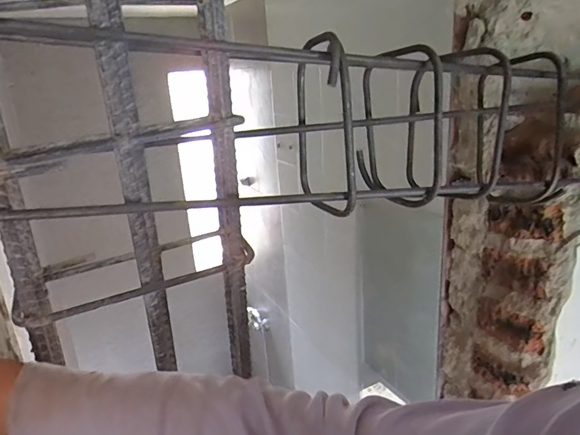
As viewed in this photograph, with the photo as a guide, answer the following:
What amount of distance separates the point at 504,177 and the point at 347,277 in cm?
122.3

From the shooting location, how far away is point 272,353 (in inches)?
96.18

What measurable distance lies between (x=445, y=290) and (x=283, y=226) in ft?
4.099

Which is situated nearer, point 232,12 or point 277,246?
point 232,12

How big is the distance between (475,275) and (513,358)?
0.407 feet

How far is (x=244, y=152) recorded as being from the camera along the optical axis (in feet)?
7.050

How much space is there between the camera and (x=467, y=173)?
2.071 feet

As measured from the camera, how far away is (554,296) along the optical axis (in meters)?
0.570

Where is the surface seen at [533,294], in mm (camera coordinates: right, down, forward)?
(317, 101, 572)

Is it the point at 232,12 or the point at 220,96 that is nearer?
the point at 220,96

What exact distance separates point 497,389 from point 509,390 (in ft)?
0.073

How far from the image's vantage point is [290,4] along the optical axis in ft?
5.000

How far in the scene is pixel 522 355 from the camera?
1.997ft

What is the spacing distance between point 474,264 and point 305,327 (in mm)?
1536

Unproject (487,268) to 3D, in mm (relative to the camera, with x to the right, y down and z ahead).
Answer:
(286, 73, 635)

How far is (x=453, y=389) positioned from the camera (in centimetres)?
73.9

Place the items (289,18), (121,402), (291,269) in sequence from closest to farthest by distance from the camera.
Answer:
(121,402)
(289,18)
(291,269)

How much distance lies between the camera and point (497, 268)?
61.8 centimetres

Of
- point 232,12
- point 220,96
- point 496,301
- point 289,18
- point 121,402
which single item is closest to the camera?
point 121,402

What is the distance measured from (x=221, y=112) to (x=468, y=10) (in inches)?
15.20

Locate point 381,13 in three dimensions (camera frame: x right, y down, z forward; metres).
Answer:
(0.225, -0.500, 1.078)

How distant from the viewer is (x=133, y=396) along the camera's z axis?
29.9 centimetres

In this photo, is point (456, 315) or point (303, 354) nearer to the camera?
point (456, 315)
